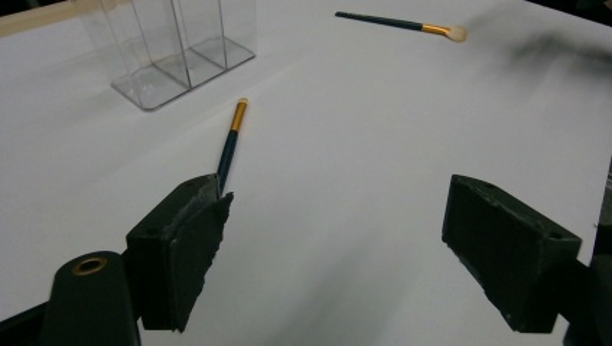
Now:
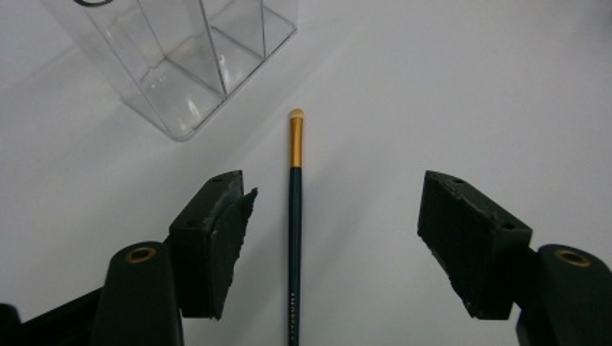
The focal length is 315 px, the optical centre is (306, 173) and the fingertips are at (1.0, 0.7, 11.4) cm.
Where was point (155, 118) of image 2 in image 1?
[133, 97]
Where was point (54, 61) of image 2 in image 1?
[71, 61]
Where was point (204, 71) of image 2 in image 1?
[178, 72]
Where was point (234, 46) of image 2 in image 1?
[205, 62]
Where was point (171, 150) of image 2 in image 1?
[138, 118]
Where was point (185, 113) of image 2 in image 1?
[157, 95]
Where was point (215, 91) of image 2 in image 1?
[184, 84]
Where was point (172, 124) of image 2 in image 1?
[145, 101]
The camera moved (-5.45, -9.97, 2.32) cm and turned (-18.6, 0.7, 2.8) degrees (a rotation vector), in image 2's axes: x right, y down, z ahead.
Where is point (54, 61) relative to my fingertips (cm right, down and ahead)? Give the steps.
Same point in image 1: (71, 61)
Lens distortion: small
Corrected for the turn = (71, 61) rotated by (18.6, -0.7, -2.8) degrees = (10, -61)
Disparity in y = -61 − 61 = -122 px
Pixels from centre = -61 − 173 = -234 px
Depth = (focal length × move down − pixels from centre × move ahead) / disparity = (315 × (-9.97) − (-234) × 2.32) / (-122) = (-3140.55 − (-542.88)) / (-122) = -2597.67 / (-122) = 21.3 cm
Right of the camera ≈ -17.3 cm
Down from the camera ≈ -7.7 cm
From the fingertips = (right, down, depth) − fingertips = (-17.3, -7.7, 21.3) − (1.0, 0.7, 11.4) = (-18.3, -8.4, 9.9) cm
Is that point where the fingertips would close? no
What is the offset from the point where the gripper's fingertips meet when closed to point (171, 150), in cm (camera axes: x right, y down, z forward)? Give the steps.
Same point in image 1: (138, 118)
Lens distortion: small
Corrected for the turn = (138, 118) rotated by (18.6, -0.7, -2.8) degrees = (108, 11)
Disparity in y = 11 − 150 = -139 px
Pixels from centre = 11 − 173 = -162 px
Depth = (focal length × move down − pixels from centre × move ahead) / disparity = (315 × (-9.97) − (-162) × 2.32) / (-139) = (-3140.55 − (-375.84)) / (-139) = -2764.71 / (-139) = 19.9 cm
Right of the camera = (x − centre x) × depth / focal length = (171 − 306) × 19.9 / 315 = -8.5 cm
Down from the camera = (y − centre y) × depth / focal length = (150 − 173) × 19.9 / 315 = -1.5 cm
From the fingertips = (right, down, depth) − fingertips = (-8.5, -1.5, 19.9) − (1.0, 0.7, 11.4) = (-9.5, -2.2, 8.5) cm
Is that point where the fingertips would close? no
